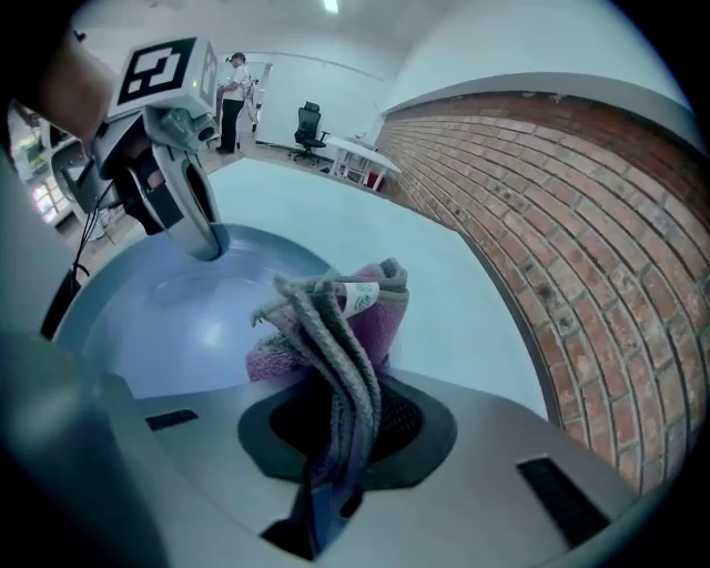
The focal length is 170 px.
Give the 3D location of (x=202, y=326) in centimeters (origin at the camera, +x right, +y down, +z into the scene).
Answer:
(-11.6, 3.4, 9.9)

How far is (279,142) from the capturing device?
2.633 meters

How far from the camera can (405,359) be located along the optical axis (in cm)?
15.2

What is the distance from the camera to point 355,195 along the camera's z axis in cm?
37.1

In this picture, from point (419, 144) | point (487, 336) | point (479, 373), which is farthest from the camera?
point (419, 144)

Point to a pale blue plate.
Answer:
[168,321]

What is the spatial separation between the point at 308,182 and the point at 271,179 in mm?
82

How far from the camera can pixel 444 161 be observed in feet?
2.551

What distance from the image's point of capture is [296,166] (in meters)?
0.378

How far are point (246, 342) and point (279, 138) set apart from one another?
409.2cm

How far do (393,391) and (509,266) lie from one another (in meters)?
0.569

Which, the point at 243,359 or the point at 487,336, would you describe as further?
the point at 487,336

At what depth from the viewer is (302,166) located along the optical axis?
1.285ft

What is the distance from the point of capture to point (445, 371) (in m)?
0.157

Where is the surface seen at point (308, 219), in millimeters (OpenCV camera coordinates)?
(-71, -96, 242)

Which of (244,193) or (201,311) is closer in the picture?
(201,311)

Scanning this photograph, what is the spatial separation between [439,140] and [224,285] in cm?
134.3

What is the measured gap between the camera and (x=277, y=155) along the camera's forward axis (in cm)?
238.8
